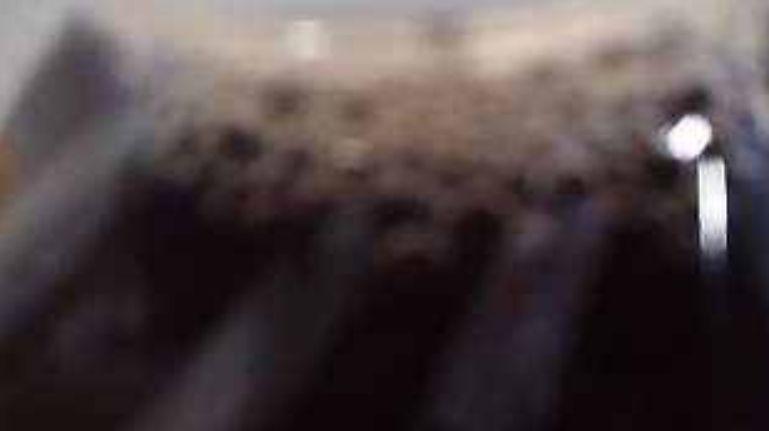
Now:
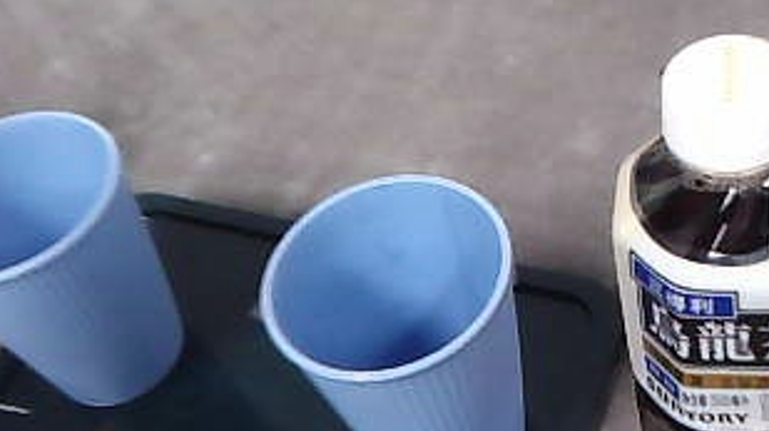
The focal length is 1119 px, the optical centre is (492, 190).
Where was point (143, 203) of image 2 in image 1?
out of view
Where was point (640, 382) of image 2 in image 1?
out of view
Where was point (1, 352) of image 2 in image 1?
out of view
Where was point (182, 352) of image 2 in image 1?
out of view
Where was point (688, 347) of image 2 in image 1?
out of view
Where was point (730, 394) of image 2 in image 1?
out of view
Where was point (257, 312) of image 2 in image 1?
out of view
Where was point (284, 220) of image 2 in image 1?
out of view
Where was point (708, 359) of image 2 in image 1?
out of view
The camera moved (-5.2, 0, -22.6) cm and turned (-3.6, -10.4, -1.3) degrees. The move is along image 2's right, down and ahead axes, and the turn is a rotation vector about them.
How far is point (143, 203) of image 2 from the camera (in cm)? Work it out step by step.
Same point in image 1: out of view, so can't triangulate
Estimated depth ≈ 54.9 cm
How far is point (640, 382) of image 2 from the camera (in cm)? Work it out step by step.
Same point in image 1: out of view, so can't triangulate
Estimated depth ≈ 33.0 cm
